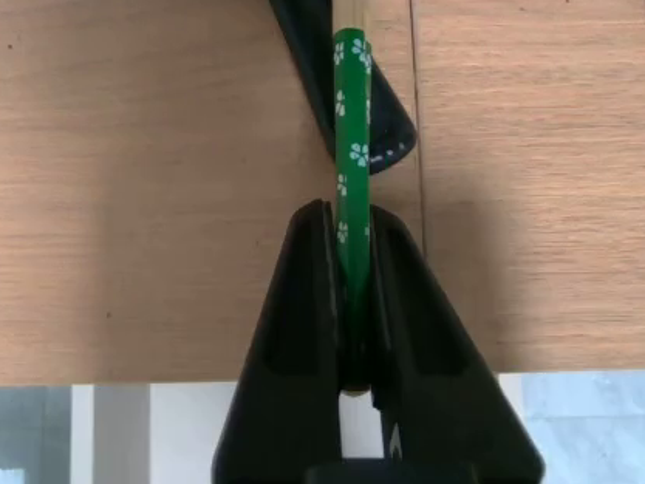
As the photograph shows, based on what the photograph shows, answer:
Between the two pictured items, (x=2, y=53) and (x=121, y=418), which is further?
(x=121, y=418)

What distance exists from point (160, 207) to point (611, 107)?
14.2 centimetres

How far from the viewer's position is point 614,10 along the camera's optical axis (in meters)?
0.162

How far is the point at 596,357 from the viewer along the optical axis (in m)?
0.155

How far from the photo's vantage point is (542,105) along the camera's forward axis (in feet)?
0.523

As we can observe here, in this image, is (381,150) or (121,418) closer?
(381,150)

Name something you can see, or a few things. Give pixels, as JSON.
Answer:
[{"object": "chopstick", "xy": [351, 96]}]

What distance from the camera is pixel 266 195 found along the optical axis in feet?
0.496

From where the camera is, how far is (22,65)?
6.04 inches

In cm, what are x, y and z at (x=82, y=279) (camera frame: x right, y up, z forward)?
(-7.0, -1.1, 14.5)

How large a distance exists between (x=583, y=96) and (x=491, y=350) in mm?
84

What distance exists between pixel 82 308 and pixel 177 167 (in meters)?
0.049

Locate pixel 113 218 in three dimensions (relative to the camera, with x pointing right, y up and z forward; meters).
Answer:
(-0.062, 0.007, 0.148)

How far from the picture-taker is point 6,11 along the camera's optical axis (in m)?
0.155

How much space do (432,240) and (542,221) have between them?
0.034 metres

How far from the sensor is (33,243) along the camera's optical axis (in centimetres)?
14.6

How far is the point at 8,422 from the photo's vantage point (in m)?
0.875
